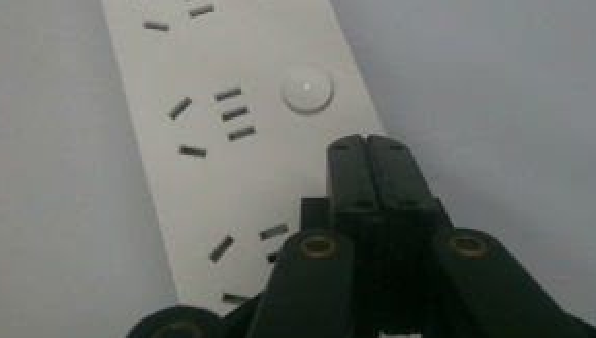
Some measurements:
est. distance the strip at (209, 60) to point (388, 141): 6.3 cm
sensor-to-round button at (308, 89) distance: 12.7 cm
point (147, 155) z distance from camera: 12.5 cm
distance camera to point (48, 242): 15.1 cm
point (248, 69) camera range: 13.0 cm
